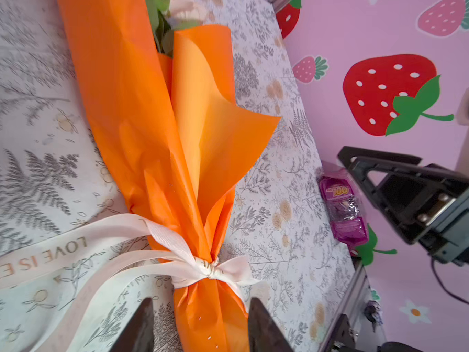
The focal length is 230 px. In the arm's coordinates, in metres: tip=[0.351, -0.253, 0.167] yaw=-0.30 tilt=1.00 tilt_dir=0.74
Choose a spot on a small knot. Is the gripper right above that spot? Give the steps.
Small knot: at (210, 269)
Where the gripper would land: (101, 290)
Gap right in the image ≈ 0.091 m
Gap up in the image ≈ 0.014 m
Image right, in the arm's axes = (cos(yaw), sin(yaw)) = (cos(-0.30), sin(-0.30)) = (0.955, -0.296)
Image up, in the arm's axes = (-sin(yaw), cos(yaw)) = (0.296, 0.955)
Move = gap right * image right + gap up * image up = 0.091 * (0.955, -0.296) + 0.014 * (0.296, 0.955) = (0.091, -0.014) m
New position = tip + move = (0.351, -0.253) + (0.091, -0.014) = (0.442, -0.267) m
Distance to move = sqrt(0.091^2 + (-0.014)^2) = 0.092 m
Lined up (within 0.02 m)? 0.092 >= 0.02, so no
